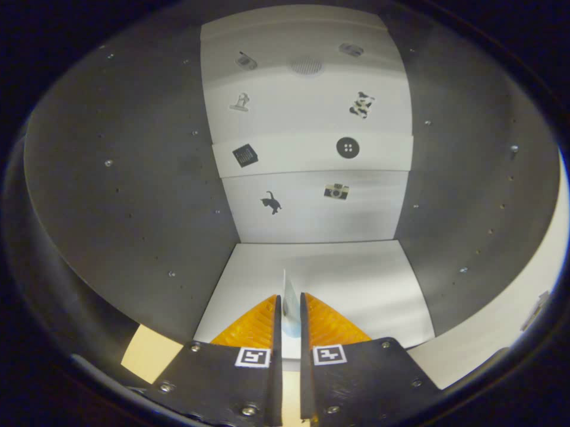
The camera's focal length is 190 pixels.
Operator: Which sits closer to the camera, the spot at pixel 167,327 or the spot at pixel 139,299, in this frame?
Robot: The spot at pixel 139,299 is closer.
Operator: Could you work out the distance between the spot at pixel 435,113 and the spot at pixel 423,266 (centimetres)?
Robot: The distance is about 27.1 centimeters.
Operator: What's the length of the vector from the spot at pixel 173,205 to the spot at pixel 167,327 (centimetres)?
Robot: It's about 18.0 centimeters.
Operator: Tell me how far into the scene the spot at pixel 423,266 sits, measured from the camera. Report lengths in centimetres.
Robot: Somewhere near 24.5 centimeters.
Operator: Find the distance between the spot at pixel 173,205 and the camera. Report lengths in centimetres.
Robot: About 22.3 centimeters from the camera.
Operator: how far away is the spot at pixel 139,299 from the spot at pixel 373,107
Report lengths in centimetres.
Robot: My estimate is 43.8 centimeters.
Operator: the camera and the spot at pixel 373,107 more than 60 centimeters apart? Reply YES or NO.
Robot: NO
